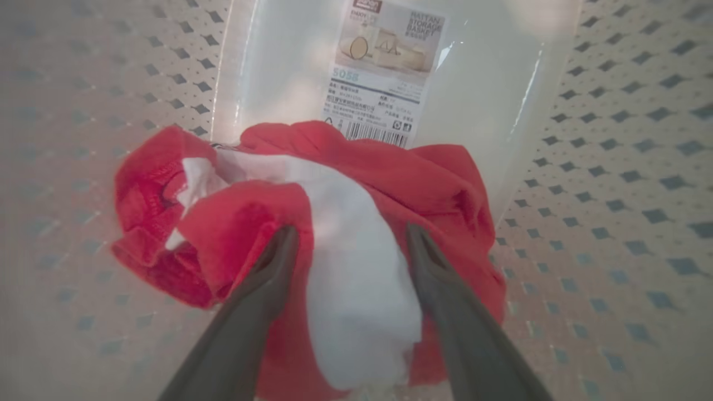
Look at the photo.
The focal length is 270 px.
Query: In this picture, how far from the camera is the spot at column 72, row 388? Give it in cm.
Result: 9.6
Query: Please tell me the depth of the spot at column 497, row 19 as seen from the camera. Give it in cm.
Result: 16.0
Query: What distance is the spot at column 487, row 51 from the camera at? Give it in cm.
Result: 16.8
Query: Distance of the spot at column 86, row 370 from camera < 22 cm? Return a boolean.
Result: true
